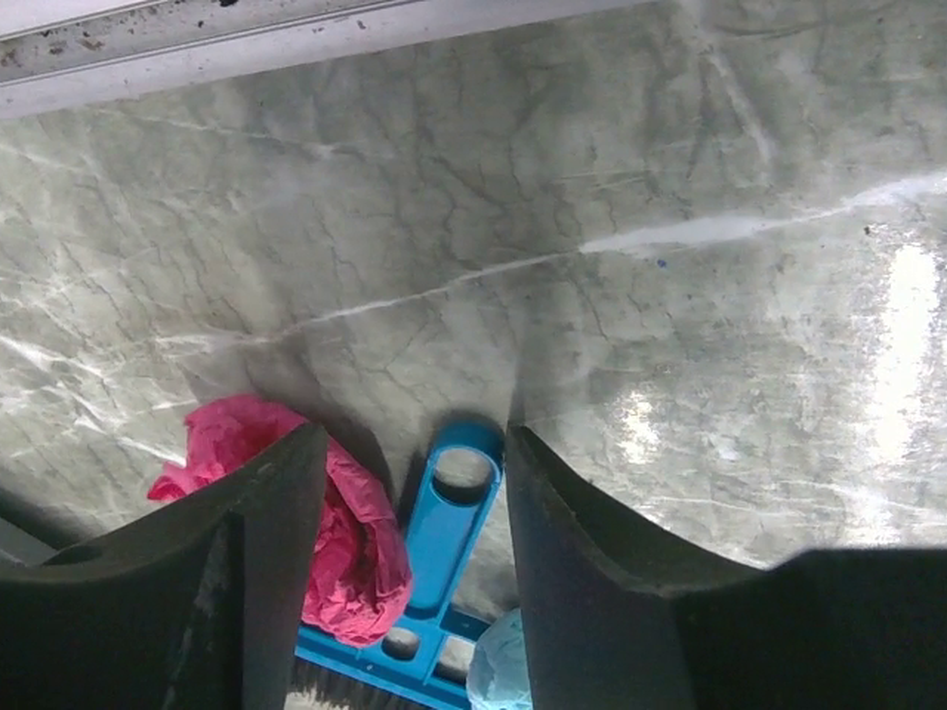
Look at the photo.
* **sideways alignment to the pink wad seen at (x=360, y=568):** left: 1.4 cm
